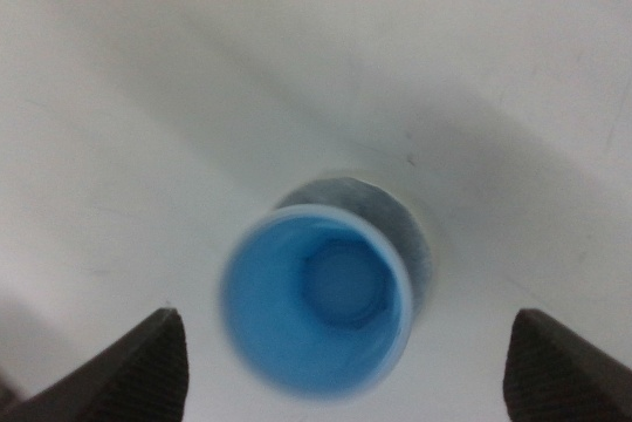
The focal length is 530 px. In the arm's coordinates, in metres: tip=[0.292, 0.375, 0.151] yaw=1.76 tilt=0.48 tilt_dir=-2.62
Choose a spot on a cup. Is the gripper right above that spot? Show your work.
Cup: at (320, 297)
Going straight down, the gripper lands at: (376, 311)
Error right in the picture ≈ -0.027 m
Error up in the picture ≈ 0.006 m
Picture right, in the arm's axes = (cos(yaw), sin(yaw)) = (cos(1.76), sin(1.76)) = (-0.188, 0.982)
Picture up, in the arm's axes = (-sin(yaw), cos(yaw)) = (-0.982, -0.188)
Move = error right * picture right + error up * picture up = -0.027 * (-0.188, 0.982) + 0.006 * (-0.982, -0.188) = (-0.001, -0.028) m
Target = tip + move = (0.292, 0.375) + (-0.001, -0.028) = (0.291, 0.347) m
Length of the move = sqrt((-0.001)^2 + (-0.028)^2) = 0.028 m
Lined up (within 0.02 m)? 0.028 >= 0.02, so no
